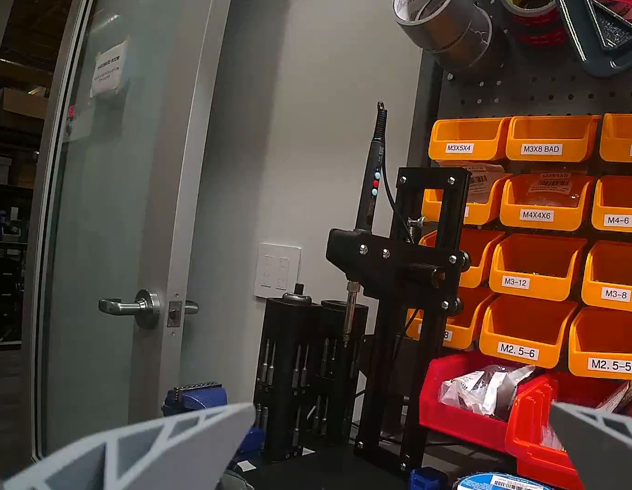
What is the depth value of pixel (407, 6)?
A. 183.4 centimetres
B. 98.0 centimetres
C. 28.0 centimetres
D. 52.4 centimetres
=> D
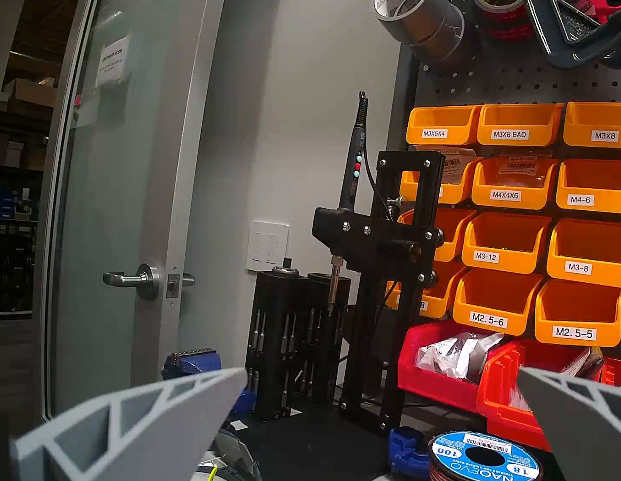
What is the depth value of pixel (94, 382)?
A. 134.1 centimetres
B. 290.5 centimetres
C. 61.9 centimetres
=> A
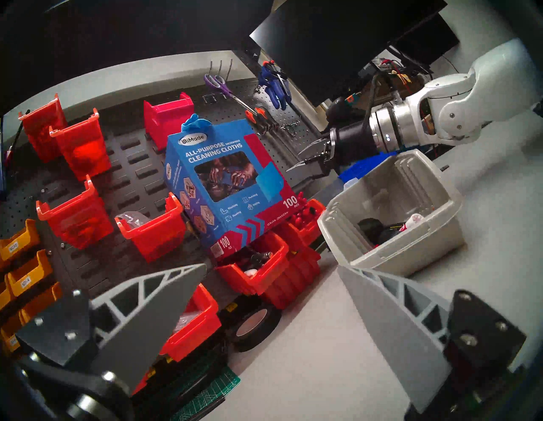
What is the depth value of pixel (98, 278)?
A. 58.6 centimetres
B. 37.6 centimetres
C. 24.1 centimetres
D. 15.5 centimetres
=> B
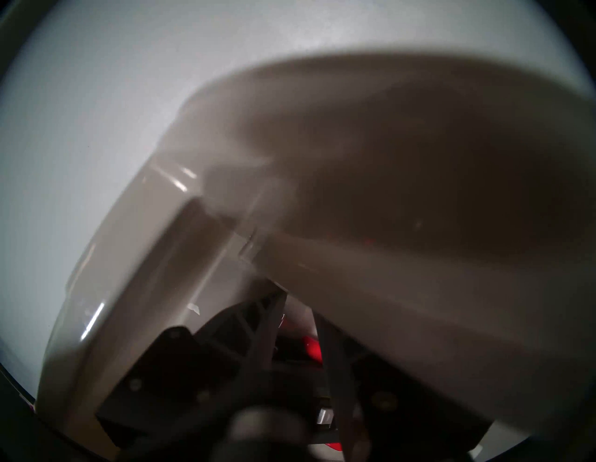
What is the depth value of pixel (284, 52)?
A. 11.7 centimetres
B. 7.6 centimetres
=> B
